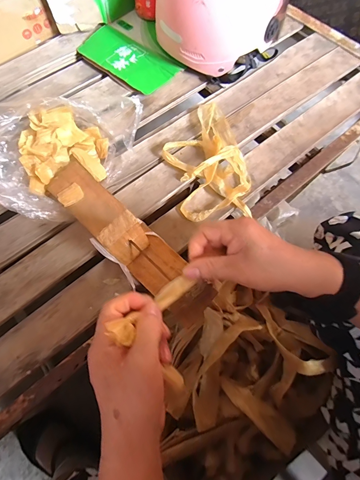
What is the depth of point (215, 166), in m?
0.418
